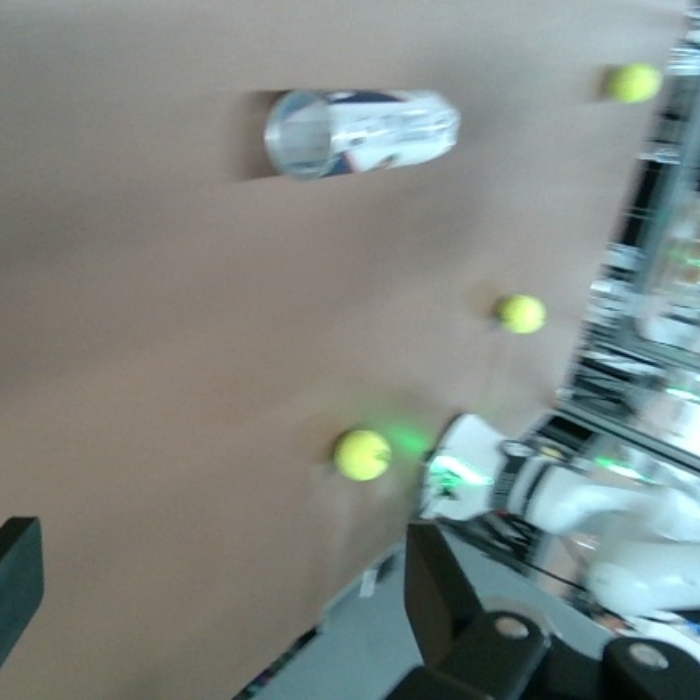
Move the jaws to point at the can: how far each way?

Right 5.8 centimeters / up 19.4 centimeters

Please report the distance between the lens and the can.

53.1 centimeters

